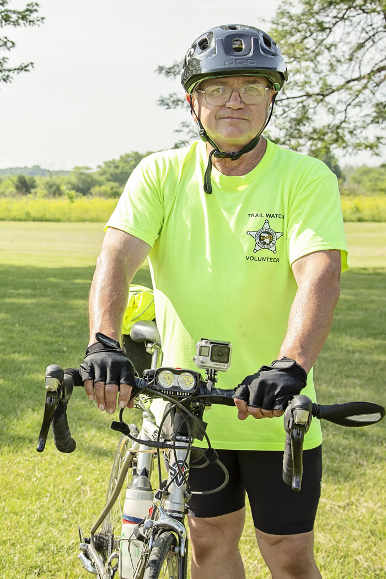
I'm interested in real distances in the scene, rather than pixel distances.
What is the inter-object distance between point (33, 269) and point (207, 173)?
689 inches

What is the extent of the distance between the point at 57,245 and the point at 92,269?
8.79 meters

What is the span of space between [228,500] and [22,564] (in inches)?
68.8

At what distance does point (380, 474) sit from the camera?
18.0 ft

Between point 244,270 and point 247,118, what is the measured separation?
1.94 feet

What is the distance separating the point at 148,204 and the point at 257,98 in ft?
1.95

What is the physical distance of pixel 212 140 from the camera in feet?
8.84

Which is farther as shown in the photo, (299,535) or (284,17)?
(284,17)

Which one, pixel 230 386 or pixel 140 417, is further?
pixel 140 417

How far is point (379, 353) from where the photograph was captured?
33.1ft

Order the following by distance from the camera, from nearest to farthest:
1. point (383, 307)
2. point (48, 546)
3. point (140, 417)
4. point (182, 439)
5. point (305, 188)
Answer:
point (182, 439)
point (305, 188)
point (48, 546)
point (140, 417)
point (383, 307)

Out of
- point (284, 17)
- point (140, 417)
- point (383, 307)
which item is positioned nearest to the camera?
point (140, 417)

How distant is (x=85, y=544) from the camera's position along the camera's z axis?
3.70 m

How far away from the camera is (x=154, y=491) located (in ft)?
9.98

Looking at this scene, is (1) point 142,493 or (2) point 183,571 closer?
(2) point 183,571

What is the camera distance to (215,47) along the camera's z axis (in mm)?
2641

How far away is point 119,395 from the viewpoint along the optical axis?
201 centimetres

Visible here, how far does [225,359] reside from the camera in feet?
6.71

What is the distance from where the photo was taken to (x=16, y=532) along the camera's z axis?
4.29 m

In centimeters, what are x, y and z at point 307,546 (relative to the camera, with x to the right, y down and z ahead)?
(45, 102, 269)

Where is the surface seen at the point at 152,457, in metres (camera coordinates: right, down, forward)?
(-0.18, 0.76, 3.09)

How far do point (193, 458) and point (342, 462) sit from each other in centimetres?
375

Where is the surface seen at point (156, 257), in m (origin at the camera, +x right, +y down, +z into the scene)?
(-0.15, -0.13, 2.79)
